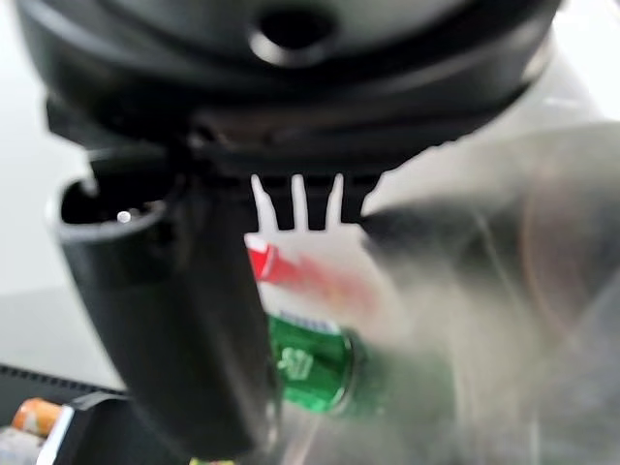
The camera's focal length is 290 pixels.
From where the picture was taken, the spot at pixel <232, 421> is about 7.7 cm away.
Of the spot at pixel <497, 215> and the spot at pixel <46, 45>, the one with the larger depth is the spot at pixel <497, 215>.
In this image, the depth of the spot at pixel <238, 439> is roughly 8.0 cm.
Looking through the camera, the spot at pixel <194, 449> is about 7.7 cm away.
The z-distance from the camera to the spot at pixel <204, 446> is 7.7 cm.
